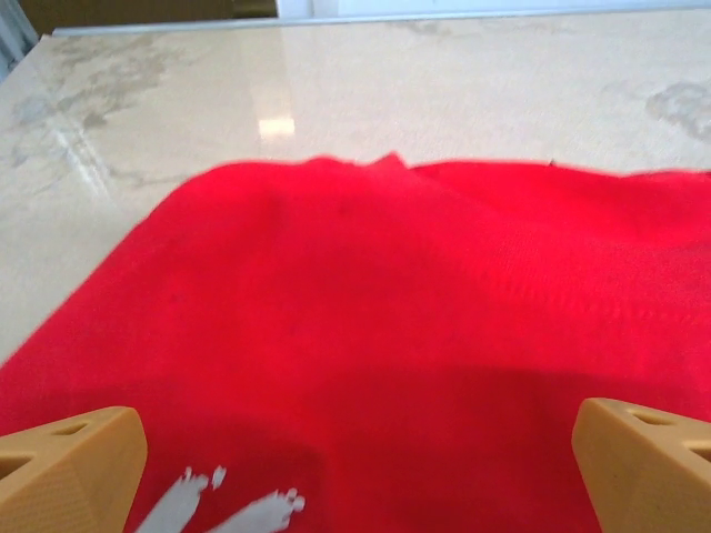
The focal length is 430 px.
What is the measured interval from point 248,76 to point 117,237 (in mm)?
163

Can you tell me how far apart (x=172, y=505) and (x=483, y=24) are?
0.388 metres

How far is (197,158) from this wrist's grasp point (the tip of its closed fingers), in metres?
0.210

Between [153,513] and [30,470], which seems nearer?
[30,470]

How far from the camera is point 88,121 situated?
285 millimetres

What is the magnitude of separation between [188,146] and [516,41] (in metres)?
0.259

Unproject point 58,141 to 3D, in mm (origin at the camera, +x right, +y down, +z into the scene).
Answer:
(-186, -78, 273)

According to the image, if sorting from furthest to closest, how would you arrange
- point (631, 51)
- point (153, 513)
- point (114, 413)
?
point (631, 51) → point (153, 513) → point (114, 413)

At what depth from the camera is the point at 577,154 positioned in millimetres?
246

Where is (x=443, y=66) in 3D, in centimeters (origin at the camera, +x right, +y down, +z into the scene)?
(6.8, -14.4, 31.4)

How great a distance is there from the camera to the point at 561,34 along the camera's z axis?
1.112ft

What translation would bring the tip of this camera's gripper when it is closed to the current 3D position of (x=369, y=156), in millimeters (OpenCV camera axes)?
(10, -97, 157)

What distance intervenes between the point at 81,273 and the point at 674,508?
0.228m

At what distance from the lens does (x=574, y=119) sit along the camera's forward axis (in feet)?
0.878

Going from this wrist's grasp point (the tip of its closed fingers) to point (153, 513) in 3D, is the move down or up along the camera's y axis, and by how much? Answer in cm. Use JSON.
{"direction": "down", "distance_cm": 3.0}

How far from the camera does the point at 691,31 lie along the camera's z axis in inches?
13.16

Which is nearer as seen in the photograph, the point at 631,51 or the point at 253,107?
the point at 253,107

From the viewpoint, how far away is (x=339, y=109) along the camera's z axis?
0.926 ft

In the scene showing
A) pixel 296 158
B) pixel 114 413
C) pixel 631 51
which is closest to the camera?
pixel 114 413

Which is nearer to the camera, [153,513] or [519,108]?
[153,513]

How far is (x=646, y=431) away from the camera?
2.90 inches

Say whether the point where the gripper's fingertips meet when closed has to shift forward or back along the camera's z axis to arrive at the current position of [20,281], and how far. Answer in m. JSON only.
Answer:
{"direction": "forward", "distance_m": 0.109}

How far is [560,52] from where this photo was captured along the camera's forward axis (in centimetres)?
32.1

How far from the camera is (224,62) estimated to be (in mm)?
328

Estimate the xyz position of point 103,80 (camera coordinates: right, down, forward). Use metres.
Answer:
(-0.184, -0.136, 0.319)

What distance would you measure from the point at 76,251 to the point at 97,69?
195 mm

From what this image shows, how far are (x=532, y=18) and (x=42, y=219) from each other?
0.387 meters
